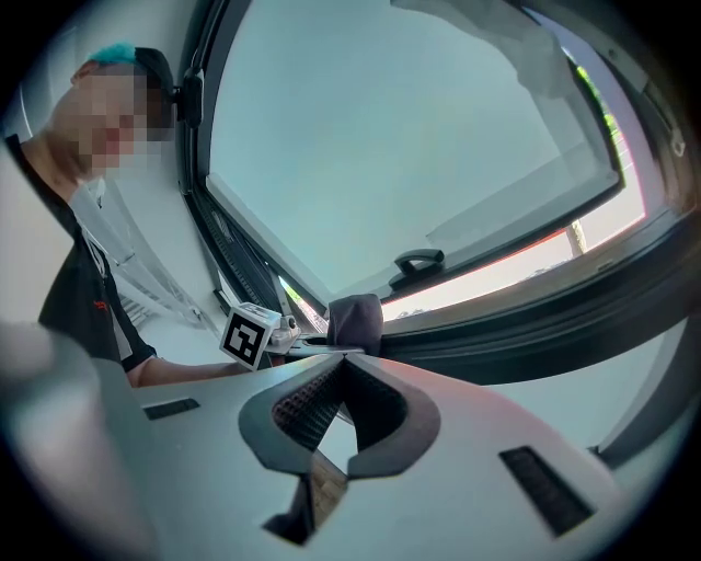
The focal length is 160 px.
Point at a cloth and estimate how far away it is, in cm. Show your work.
Position in the image: (356, 320)
Edges: (328, 321), (382, 325)
Apparent size = √((382 - 328)² + (325 - 321)²) = 54 px
Real size ≈ 8.0 cm
Distance = focal length × real size / apparent size = 160 × 8.0 / 54 = 23.7 cm
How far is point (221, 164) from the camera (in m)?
0.43
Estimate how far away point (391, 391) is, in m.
0.07
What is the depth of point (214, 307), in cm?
218.8
